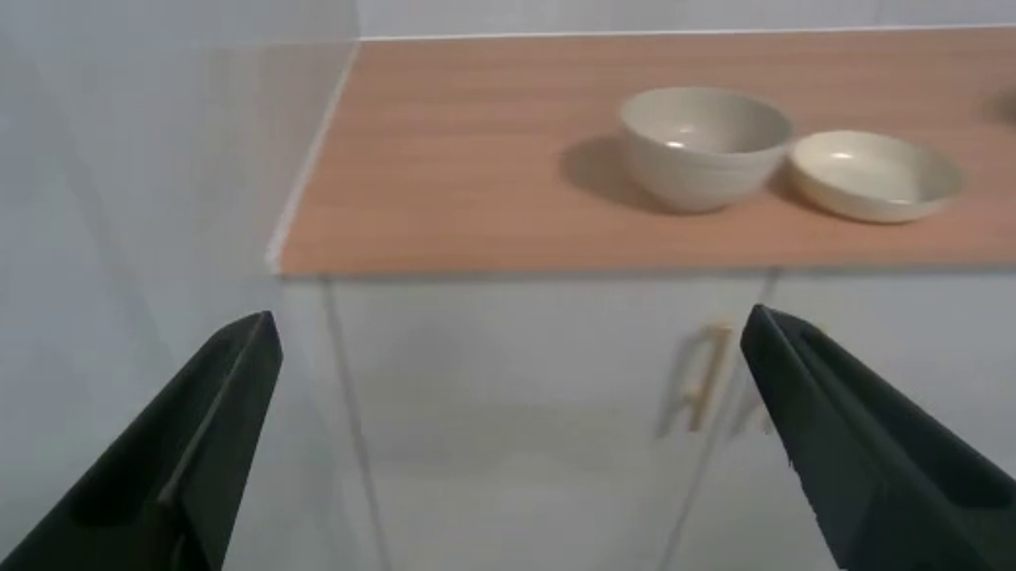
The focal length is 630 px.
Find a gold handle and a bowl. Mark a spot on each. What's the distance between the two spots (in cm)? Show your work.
Gold handle: pixel (717, 331), depth: about 56.0 cm
Bowl: pixel (710, 134), depth: about 57.1 cm
Difference across the image: about 17.9 cm
Depth difference = 57.1 - 56.0 = 1.1 cm
Total distance = sqrt(difference across the image^2 + depth difference^2) = sqrt(17.9^2 + 1.1^2) = 17.9 cm
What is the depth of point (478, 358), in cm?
57.6
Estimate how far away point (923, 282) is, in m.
0.537
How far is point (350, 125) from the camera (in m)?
0.664
